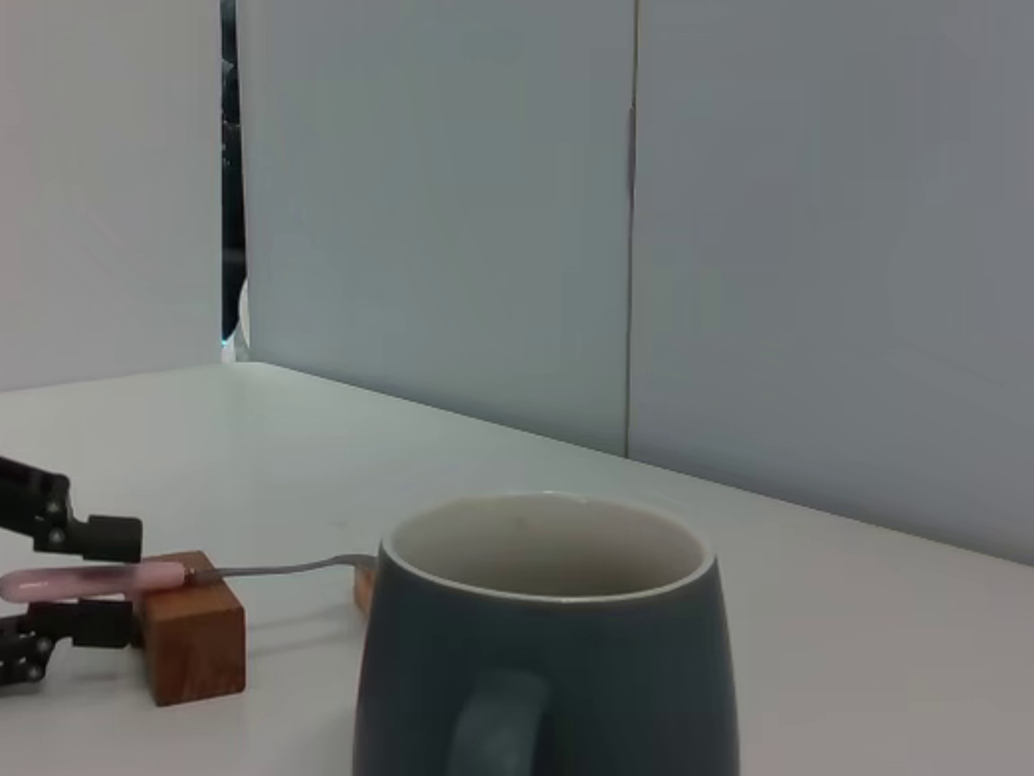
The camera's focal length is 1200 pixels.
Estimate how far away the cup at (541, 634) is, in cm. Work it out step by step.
Physical size: about 8.3 cm
Edges: (367, 634), (725, 634)
Apparent size = 725 - 367 = 358 px
Depth = focal length * physical size / apparent size = 1200 * 8.3 / 358 = 27.8 cm
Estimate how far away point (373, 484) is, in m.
0.654
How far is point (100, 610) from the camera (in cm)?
41.6
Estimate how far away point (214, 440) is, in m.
0.746
